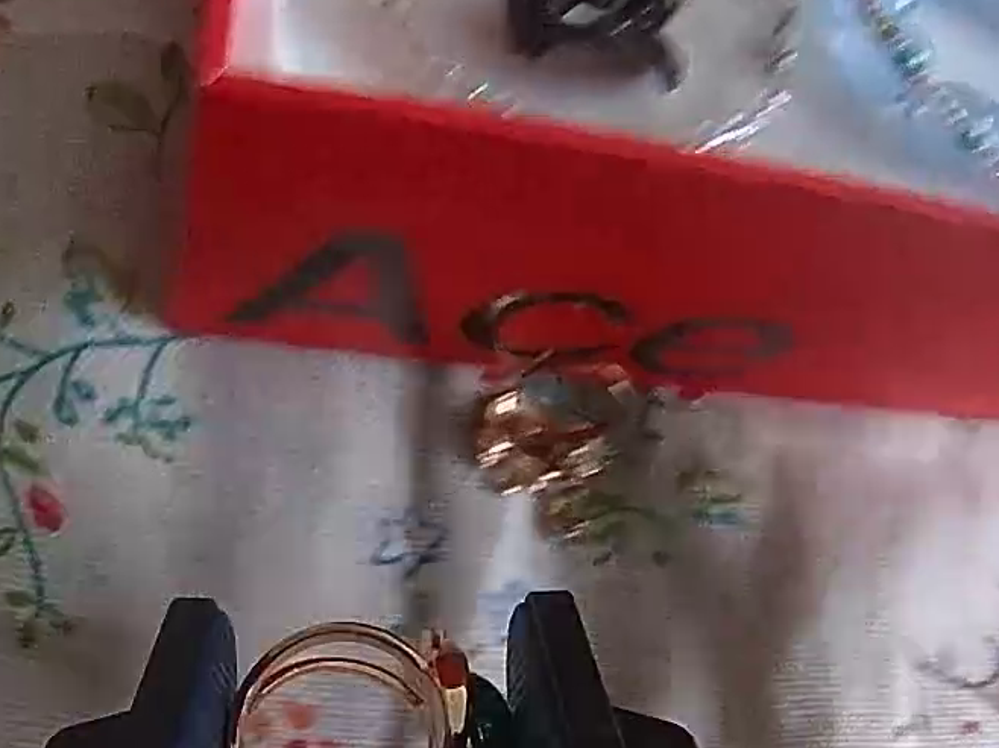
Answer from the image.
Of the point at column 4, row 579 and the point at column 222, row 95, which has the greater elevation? The point at column 222, row 95.
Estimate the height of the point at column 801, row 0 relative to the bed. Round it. ~4 cm.
